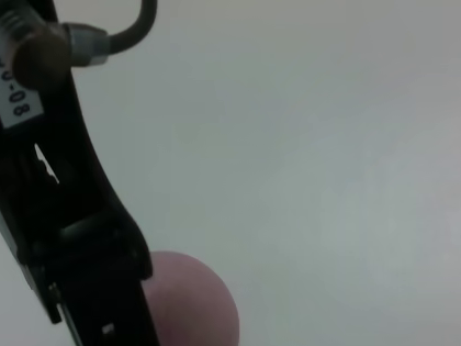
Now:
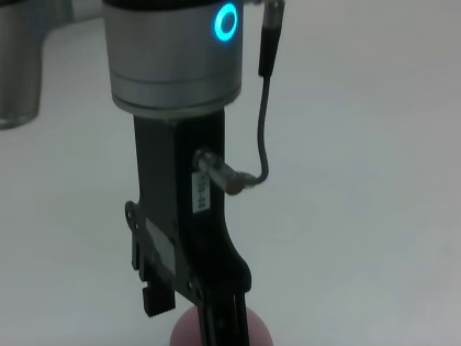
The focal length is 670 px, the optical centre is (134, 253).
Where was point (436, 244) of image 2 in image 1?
[433, 169]
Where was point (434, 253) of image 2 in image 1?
[431, 182]
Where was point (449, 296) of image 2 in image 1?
[455, 239]
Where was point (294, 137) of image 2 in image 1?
[234, 38]
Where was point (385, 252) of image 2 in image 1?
[367, 187]
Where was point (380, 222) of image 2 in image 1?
[357, 146]
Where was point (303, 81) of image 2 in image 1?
out of view
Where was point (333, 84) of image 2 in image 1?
out of view
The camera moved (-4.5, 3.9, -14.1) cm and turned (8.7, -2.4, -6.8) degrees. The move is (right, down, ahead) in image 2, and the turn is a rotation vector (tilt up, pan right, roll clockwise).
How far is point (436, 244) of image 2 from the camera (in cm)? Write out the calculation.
Match in image 1: (433, 169)
Lens distortion: small
Without the rotation = (433, 169) rotated by (-8.7, 2.4, 6.8) degrees = (468, 309)
Disparity in y = 309 - 244 = 65 px
Pixels from centre = 309 - 253 = 56 px
Depth = (focal length * move down - pixels from centre * move ahead) / disparity = (670 * 3.9 - 56 * (-14.1)) / 65 = (2613 - (-789.6)) / 65 = 3402.6 / 65 = 52.3 cm
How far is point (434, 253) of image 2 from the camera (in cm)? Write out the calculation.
Match in image 1: (431, 182)
Lens distortion: small
Without the rotation = (431, 182) rotated by (-8.7, 2.4, 6.8) degrees = (465, 321)
Disparity in y = 321 - 253 = 68 px
Pixels from centre = 321 - 253 = 68 px
Depth = (focal length * move down - pixels from centre * move ahead) / disparity = (670 * 3.9 - 68 * (-14.1)) / 68 = (2613 - (-958.8)) / 68 = 3571.8 / 68 = 52.5 cm
